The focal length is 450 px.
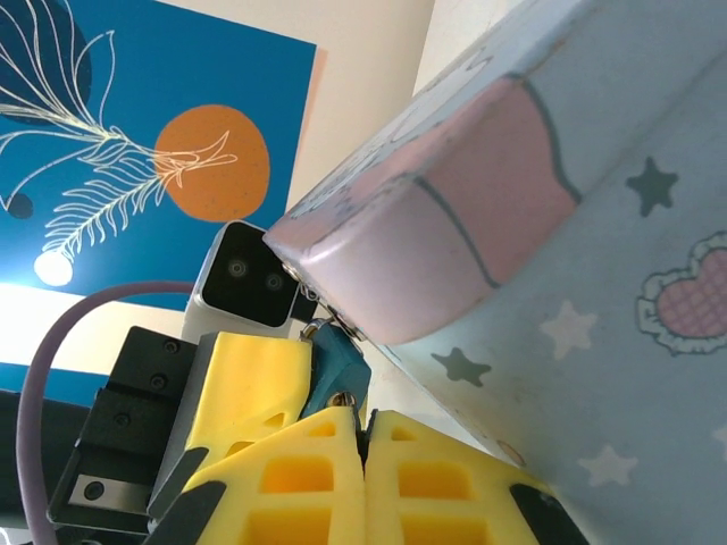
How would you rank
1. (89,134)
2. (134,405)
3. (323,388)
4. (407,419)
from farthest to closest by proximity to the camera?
(89,134) → (134,405) → (323,388) → (407,419)

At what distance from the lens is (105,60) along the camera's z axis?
57.1 cm

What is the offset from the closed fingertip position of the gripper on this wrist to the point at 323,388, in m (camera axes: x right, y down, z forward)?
(-0.011, -0.004, 0.019)

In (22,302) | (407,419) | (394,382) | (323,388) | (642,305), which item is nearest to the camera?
(642,305)

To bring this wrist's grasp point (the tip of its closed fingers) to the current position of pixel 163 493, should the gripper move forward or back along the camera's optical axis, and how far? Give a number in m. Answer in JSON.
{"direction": "forward", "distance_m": 0.032}

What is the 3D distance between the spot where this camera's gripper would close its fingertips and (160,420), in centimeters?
10.6

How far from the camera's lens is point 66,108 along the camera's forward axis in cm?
58.0

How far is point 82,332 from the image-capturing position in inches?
26.08

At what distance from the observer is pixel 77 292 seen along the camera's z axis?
2.115 feet

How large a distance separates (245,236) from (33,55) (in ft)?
1.86

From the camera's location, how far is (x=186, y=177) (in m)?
0.62

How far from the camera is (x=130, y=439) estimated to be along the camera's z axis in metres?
0.16

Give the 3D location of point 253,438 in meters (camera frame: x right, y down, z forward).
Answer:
(-0.028, 0.043, 0.115)

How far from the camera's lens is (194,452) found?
0.12 m

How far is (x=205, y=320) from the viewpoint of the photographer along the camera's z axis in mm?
197

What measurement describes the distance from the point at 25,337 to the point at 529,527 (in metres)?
0.79

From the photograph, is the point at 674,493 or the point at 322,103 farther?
the point at 322,103

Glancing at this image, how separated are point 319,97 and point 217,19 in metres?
0.16

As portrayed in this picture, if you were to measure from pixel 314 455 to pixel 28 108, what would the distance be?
701mm

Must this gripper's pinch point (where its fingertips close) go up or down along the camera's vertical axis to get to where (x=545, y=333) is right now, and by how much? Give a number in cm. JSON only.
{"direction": "up", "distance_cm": 2.6}

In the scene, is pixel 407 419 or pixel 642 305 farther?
pixel 407 419

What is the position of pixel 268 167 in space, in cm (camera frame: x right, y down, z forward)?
(-13.2, -14.9, 63.4)

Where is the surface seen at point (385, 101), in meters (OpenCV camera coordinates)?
(0.034, -0.241, 0.629)

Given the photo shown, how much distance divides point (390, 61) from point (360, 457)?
2.080 ft

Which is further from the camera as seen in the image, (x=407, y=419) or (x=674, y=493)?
(x=407, y=419)

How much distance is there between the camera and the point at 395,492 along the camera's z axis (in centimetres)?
6.2

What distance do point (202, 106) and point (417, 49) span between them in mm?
305
